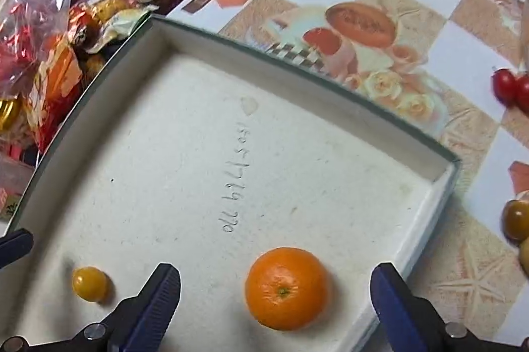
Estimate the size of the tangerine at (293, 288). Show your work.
Physical size ≈ 3.7 cm
Opposite edges: (244, 288), (330, 288)
Size in the image = 330 - 244 = 86 px
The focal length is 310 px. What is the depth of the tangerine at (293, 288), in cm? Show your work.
Distance = focal length * physical size / size in the image = 310 * 3.7 / 86 = 13.3 cm
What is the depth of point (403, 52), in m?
0.180
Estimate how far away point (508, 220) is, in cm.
13.5
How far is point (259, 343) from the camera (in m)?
0.148
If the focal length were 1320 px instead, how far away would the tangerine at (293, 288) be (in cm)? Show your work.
Distance = focal length * physical size / size in the image = 1320 * 3.7 / 86 = 56.8 cm
